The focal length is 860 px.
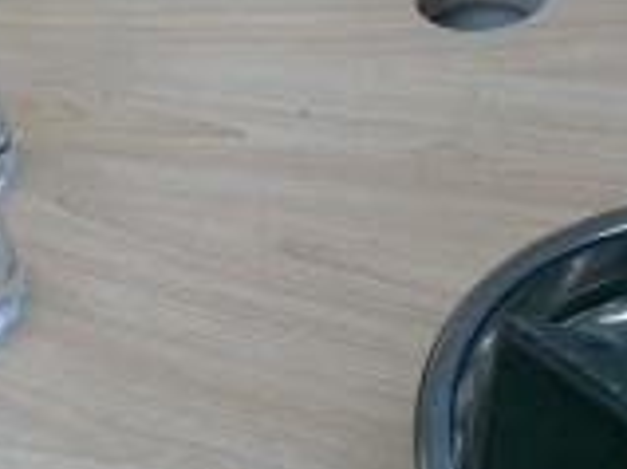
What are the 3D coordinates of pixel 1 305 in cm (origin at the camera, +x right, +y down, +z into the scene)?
(-10.1, 2.3, 26.6)

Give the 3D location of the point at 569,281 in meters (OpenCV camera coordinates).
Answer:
(0.056, 0.011, 0.214)

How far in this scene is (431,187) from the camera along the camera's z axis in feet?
1.00

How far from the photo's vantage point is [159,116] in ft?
1.14

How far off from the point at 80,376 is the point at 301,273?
78 millimetres

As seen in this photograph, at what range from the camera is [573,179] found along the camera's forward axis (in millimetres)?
303

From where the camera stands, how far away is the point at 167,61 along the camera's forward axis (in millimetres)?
376

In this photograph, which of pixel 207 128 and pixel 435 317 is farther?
pixel 207 128

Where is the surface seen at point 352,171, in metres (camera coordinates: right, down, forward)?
(0.012, -0.022, 0.314)

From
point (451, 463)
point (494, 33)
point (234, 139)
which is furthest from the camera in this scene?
point (494, 33)

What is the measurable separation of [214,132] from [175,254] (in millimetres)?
66

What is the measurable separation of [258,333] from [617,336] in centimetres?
9.6

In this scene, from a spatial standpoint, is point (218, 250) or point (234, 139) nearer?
point (218, 250)

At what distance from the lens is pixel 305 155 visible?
322 mm

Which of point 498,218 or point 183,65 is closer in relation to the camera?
point 498,218

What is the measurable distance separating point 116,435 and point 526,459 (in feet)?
0.55

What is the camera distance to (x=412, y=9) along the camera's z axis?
38.3 centimetres

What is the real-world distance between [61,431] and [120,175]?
4.58 inches

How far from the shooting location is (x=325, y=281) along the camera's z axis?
0.28 metres

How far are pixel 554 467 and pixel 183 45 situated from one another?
12.65 inches

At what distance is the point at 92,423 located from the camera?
0.24 metres

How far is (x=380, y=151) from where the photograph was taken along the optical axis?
321 mm

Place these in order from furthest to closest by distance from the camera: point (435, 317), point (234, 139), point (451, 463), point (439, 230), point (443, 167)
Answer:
point (234, 139) > point (443, 167) > point (439, 230) > point (435, 317) > point (451, 463)
